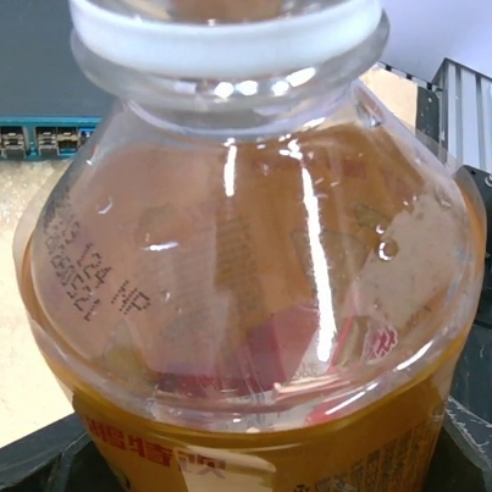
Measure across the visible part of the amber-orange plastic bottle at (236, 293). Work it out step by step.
Actual span ≈ 6.4 cm
Opposite edges: (22, 293), (477, 293)
Span in pixels = 477 - 22 = 455 px
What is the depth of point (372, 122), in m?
0.08
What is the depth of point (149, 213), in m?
0.07
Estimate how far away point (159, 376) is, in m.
0.06
